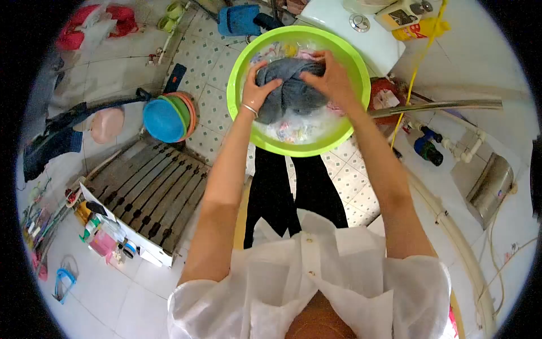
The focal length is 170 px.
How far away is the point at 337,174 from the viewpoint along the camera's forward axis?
1349mm

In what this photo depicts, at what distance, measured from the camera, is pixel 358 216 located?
1.603 metres

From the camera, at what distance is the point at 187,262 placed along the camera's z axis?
0.217 m

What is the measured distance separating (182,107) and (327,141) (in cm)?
92.6

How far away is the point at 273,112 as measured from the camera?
48.2 centimetres

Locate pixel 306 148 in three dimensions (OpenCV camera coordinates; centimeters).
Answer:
(9.6, -11.2, 63.8)

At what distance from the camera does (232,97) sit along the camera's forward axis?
19.55 inches

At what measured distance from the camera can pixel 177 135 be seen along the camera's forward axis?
3.202 feet

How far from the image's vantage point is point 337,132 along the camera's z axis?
2.037 feet

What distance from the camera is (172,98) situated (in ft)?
2.858

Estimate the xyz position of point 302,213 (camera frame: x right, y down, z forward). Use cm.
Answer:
(5.7, 9.0, 44.0)

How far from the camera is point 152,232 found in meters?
0.586

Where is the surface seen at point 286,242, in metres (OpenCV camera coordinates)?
(0.009, 0.101, 0.261)
